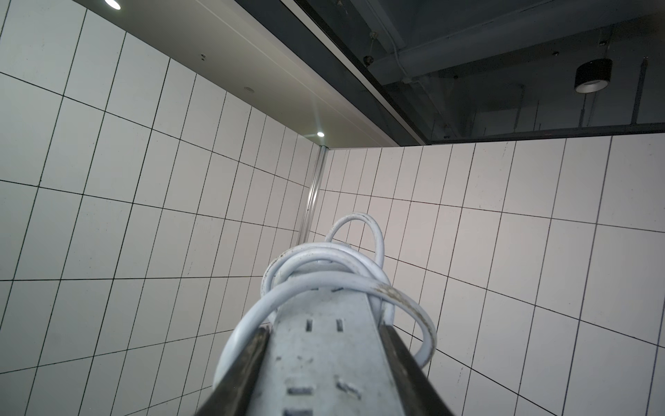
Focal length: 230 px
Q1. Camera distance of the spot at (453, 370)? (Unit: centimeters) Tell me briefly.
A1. About 51.3 cm.

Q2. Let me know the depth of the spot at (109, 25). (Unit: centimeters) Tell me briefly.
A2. Looks like 47.7 cm.

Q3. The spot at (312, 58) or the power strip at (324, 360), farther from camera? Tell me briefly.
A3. That would be the spot at (312, 58).

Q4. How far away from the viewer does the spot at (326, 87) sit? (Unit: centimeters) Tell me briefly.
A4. The depth is 258.6 cm.

